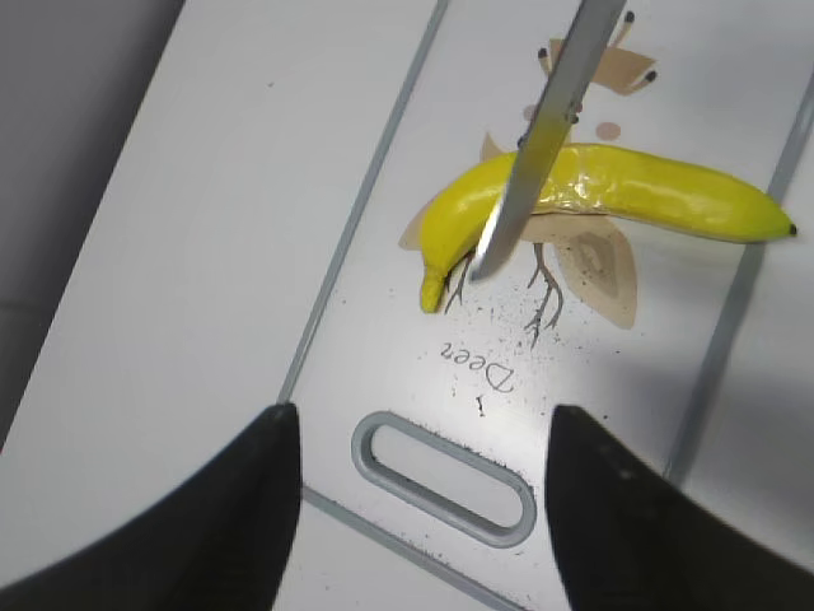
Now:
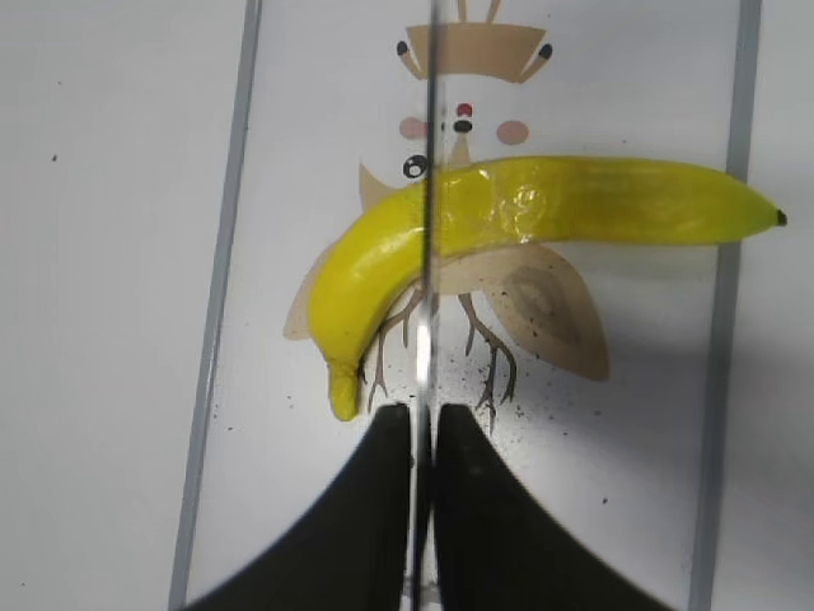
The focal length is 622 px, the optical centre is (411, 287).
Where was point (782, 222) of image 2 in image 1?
[793, 233]
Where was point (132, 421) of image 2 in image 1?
[277, 282]
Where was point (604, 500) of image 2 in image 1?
[605, 416]
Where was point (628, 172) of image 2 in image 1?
[682, 171]
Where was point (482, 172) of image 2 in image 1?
[574, 150]
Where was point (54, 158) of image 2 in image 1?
[270, 84]
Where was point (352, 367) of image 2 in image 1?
[442, 275]
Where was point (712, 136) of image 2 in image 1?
[763, 165]
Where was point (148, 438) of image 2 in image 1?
[284, 296]
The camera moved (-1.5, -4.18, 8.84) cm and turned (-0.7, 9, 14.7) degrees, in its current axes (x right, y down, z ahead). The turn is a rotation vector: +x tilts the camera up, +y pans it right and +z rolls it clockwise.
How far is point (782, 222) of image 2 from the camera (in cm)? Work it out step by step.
Match in image 1: (793, 233)
Lens distortion: small
With the camera's turn undone = (793, 233) rotated by (0.7, -9, -14.7) degrees = (646, 153)
Shift in x = 646 − 782 = -136 px
Pixels from centre = 646 − 411 = 235 px
Depth = (focal length × move right − pixels from centre × move ahead) / shift = (622 × (-1.5) − 235 × 8.84) / (-136) = (-933 − 2077.4) / (-136) = -3010.4 / (-136) = 22.1 cm
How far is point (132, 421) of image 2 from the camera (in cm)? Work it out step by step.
Match in image 1: (277, 282)
Lens distortion: small
With the camera's turn undone = (277, 282) rotated by (0.7, -9, -14.7) degrees = (174, 323)
Shift in y = 323 − 421 = -98 px
Pixels from centre = 323 − 287 = 36 px
Depth = (focal length × move down − pixels from centre × move ahead) / shift = (622 × (-4.18) − 36 × 8.84) / (-98) = (-2599.96 − 318.24) / (-98) = -2918.2 / (-98) = 29.8 cm
